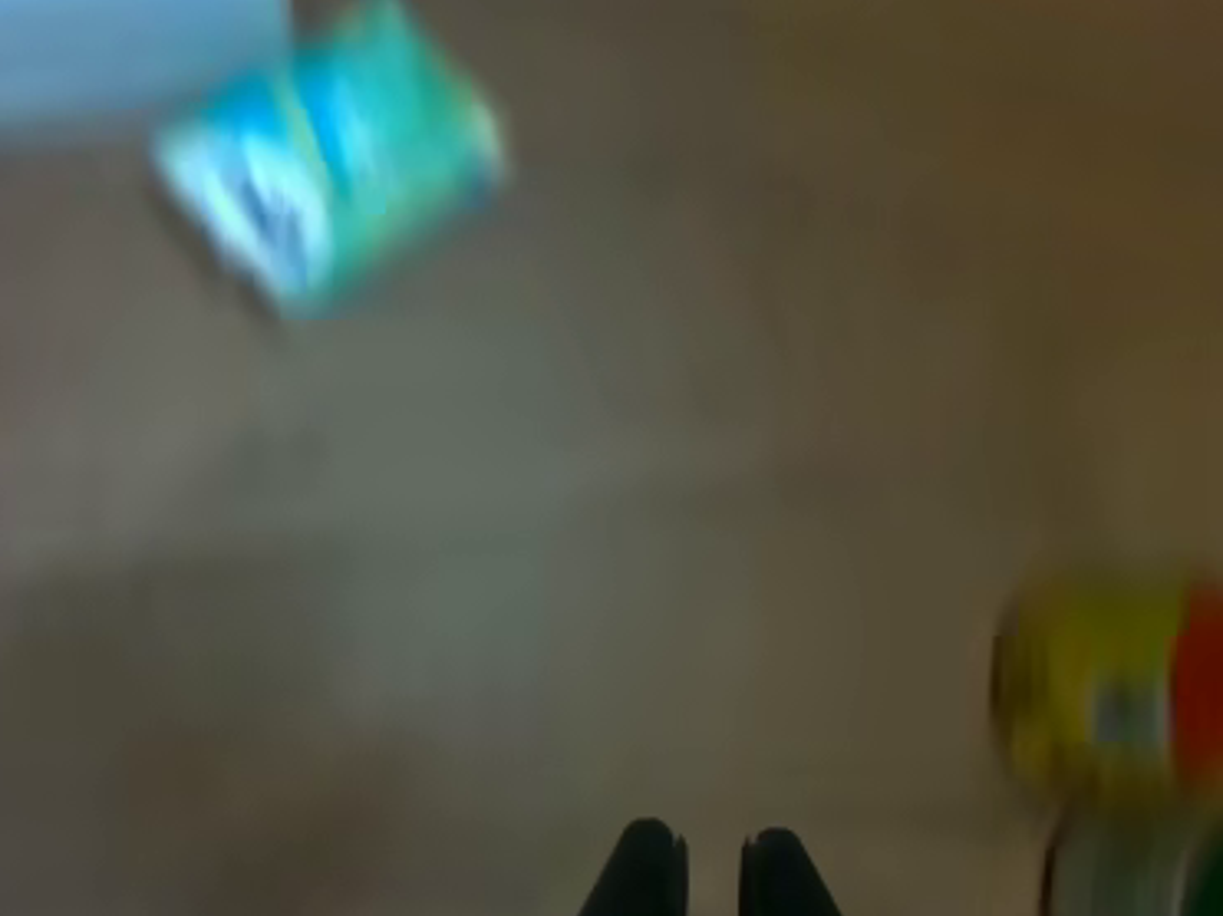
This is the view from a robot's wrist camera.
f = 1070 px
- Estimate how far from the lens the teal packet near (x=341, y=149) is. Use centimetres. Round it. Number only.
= 27
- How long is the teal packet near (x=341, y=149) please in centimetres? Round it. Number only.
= 8
